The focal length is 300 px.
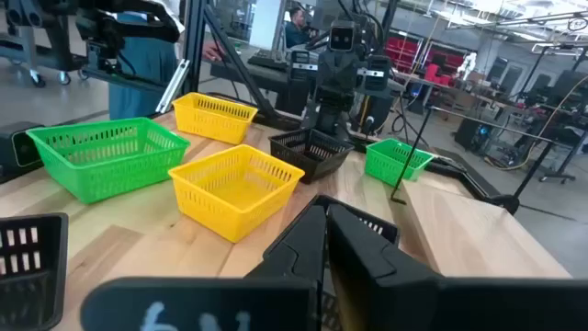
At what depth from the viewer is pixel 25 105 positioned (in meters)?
2.298

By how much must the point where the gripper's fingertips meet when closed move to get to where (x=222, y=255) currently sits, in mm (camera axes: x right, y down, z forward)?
(-93, 78, 216)

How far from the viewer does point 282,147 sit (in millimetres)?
537

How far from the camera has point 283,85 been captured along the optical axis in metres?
1.167

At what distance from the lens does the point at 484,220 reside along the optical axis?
449 mm

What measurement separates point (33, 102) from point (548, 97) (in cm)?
547.6

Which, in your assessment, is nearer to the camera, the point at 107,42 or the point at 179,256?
the point at 179,256

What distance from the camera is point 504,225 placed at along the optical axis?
447 mm

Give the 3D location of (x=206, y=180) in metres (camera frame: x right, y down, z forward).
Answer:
(-0.128, 0.019, 0.415)

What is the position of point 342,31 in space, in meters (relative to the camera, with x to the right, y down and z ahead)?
(0.082, -0.251, 0.547)

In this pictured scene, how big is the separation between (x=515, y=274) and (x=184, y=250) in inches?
14.76

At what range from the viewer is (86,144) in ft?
1.353

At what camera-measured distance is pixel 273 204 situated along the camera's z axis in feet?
1.271

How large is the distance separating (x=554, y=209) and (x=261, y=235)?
4155 mm

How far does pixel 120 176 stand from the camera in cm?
36.4

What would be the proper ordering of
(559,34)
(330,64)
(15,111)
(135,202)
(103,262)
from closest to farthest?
(103,262)
(135,202)
(330,64)
(15,111)
(559,34)

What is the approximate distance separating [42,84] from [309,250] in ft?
12.158

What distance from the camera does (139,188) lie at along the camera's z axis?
1.323 ft

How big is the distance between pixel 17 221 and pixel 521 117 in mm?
4871

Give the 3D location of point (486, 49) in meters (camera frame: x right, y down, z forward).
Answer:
(2.444, -1.526, 3.793)

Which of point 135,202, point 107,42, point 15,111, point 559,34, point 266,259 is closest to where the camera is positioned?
point 266,259

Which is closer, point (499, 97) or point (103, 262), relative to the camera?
point (103, 262)

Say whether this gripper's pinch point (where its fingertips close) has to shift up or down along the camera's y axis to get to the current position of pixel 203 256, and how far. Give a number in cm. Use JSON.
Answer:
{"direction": "down", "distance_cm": 7.7}

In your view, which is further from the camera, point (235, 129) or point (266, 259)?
point (235, 129)

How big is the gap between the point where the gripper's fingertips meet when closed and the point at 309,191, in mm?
379

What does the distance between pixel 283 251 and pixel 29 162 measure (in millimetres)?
459

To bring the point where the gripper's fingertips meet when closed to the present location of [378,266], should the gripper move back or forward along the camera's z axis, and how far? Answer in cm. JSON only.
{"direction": "back", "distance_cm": 4.6}
